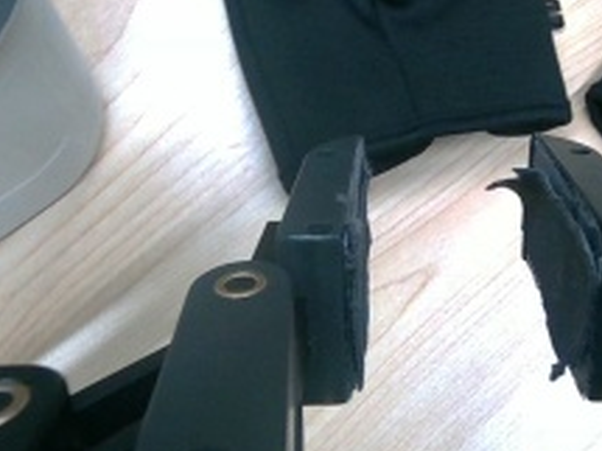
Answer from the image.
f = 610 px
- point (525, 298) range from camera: 172 millimeters
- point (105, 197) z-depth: 181 millimeters
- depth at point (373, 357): 170 millimeters
